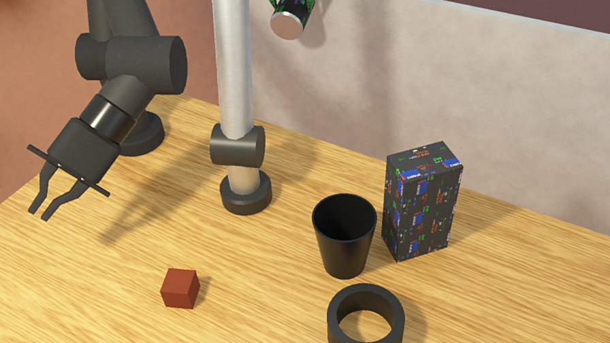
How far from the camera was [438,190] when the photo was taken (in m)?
0.76

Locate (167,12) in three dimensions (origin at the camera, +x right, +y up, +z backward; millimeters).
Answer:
(-678, 786, -2772)

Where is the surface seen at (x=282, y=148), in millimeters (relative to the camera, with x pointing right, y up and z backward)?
(-41, 44, -1050)

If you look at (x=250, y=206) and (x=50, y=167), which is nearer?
(x=50, y=167)

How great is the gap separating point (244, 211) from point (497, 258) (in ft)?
1.32

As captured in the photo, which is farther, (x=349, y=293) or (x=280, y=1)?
(x=280, y=1)

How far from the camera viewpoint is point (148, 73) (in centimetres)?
73.6

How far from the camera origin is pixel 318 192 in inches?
37.92

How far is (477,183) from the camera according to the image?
4.479ft

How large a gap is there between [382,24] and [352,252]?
62.8cm

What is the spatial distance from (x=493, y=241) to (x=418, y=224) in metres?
0.15

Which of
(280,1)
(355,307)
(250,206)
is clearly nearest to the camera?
(355,307)

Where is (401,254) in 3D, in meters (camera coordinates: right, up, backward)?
(0.143, -0.123, -0.835)

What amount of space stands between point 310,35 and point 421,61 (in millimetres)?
280

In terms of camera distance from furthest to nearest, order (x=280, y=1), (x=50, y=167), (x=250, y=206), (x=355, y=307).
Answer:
(x=280, y=1) → (x=250, y=206) → (x=355, y=307) → (x=50, y=167)

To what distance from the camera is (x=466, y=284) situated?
2.673 feet

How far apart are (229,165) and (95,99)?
22.2 centimetres

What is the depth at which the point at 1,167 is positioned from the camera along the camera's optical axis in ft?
6.56

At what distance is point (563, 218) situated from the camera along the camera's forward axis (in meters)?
1.30

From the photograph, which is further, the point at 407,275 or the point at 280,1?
the point at 280,1

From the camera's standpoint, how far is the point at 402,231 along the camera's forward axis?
2.617 feet

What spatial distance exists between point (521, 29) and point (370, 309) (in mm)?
630

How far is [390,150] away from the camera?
4.732 feet
